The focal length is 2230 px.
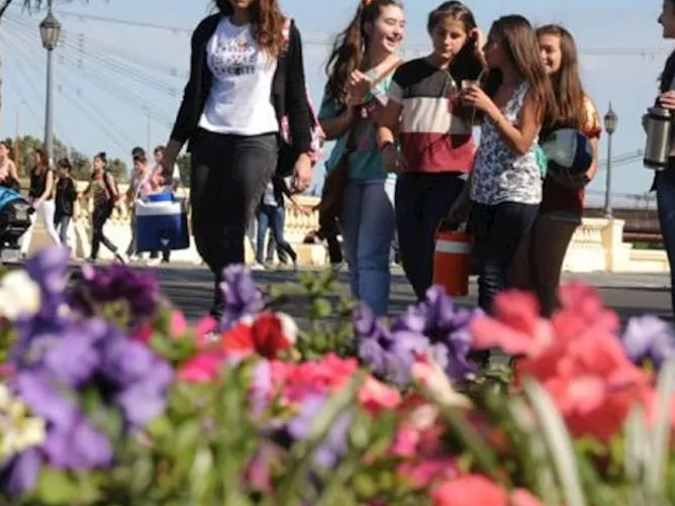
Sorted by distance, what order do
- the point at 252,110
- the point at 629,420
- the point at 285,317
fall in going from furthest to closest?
the point at 252,110
the point at 285,317
the point at 629,420

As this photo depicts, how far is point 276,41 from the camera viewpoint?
902 centimetres

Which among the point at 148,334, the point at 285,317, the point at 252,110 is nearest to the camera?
the point at 148,334

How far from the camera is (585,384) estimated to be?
208cm

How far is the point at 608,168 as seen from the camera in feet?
239

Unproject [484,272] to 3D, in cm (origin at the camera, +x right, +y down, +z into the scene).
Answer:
(60, 8, 917)

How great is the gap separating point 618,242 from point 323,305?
193 feet

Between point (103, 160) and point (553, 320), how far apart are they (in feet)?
110

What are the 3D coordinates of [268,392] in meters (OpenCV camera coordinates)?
(-0.08, 0.16, 2.63)

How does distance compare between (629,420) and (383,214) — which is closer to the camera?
(629,420)

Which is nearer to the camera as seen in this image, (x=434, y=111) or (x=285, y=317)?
(x=285, y=317)

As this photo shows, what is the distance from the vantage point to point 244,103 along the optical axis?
904 centimetres

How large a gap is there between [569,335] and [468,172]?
738 cm

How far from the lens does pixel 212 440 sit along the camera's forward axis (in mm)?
1905

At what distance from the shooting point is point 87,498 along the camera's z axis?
69.9 inches

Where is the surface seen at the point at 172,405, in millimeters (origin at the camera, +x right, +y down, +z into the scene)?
(-154, 142, 2073)

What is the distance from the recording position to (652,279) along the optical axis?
4280 centimetres

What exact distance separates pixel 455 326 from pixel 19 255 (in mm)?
26770

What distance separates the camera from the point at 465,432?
1893mm

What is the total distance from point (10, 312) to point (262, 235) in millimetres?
30383

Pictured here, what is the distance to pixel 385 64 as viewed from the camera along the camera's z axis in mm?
9848

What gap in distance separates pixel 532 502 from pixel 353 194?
317 inches

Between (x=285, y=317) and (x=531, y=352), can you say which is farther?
(x=285, y=317)
